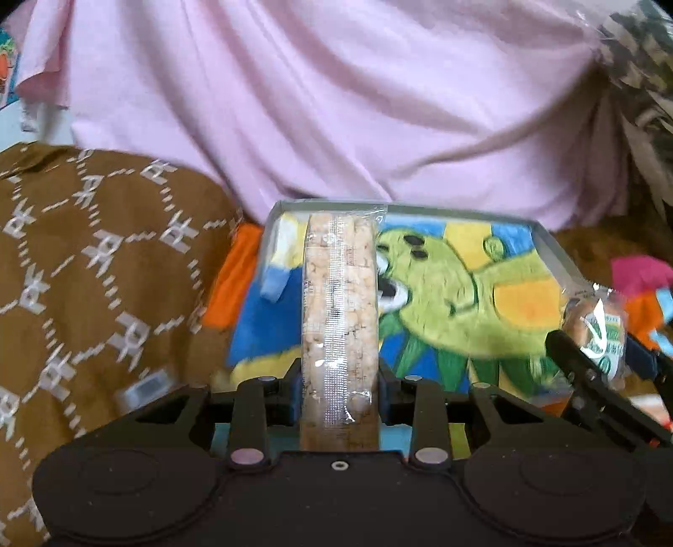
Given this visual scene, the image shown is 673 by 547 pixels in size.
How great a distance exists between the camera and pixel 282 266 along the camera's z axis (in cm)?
29.5

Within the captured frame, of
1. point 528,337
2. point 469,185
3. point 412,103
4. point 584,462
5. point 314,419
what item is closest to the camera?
point 584,462

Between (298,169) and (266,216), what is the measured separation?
0.06m

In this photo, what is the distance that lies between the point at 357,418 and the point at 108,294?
18.6cm

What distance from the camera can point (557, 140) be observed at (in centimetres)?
34.3

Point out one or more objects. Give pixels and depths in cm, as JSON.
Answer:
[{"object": "brown patterned blanket", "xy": [84, 274], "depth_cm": 17.2}, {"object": "pink draped cloth", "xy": [337, 105], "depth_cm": 30.3}]

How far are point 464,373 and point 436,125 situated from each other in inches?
10.52

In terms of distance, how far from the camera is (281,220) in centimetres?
33.8

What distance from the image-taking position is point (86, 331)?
0.535ft

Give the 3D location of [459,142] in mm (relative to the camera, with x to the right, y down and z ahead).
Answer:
(139, -173, 321)

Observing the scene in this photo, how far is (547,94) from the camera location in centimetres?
29.0

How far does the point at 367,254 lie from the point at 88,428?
214mm

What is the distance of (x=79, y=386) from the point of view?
0.15 meters

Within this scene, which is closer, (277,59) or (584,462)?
(584,462)

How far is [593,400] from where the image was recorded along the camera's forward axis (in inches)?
4.12

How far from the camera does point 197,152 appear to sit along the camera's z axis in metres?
0.29

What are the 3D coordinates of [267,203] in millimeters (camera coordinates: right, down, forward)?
(-81, -98, 335)

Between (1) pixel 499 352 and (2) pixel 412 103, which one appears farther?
(2) pixel 412 103
